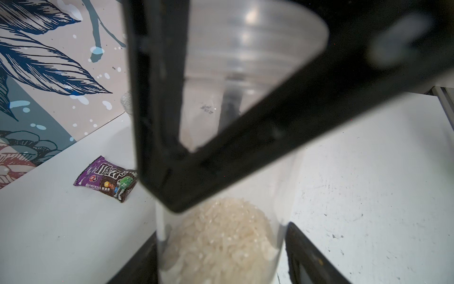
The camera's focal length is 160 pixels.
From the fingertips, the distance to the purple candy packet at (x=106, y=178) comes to 0.275 metres.
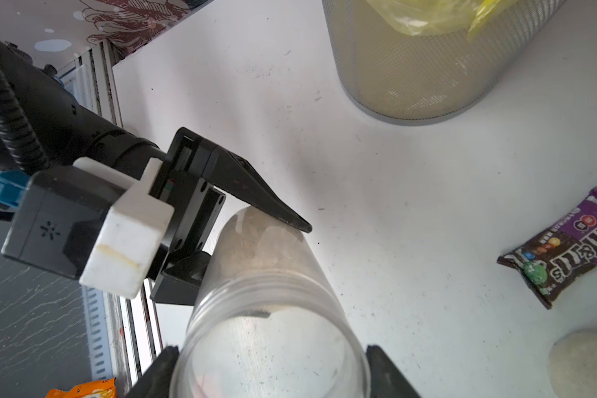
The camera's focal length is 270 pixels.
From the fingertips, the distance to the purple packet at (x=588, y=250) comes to 0.356 metres.
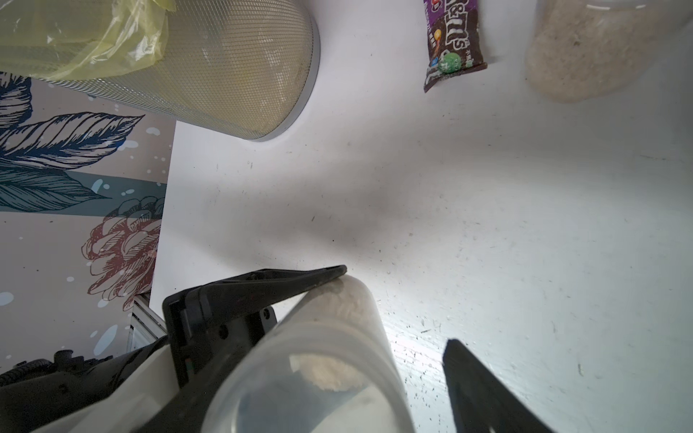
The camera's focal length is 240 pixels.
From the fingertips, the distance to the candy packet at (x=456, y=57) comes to 0.261 metres.
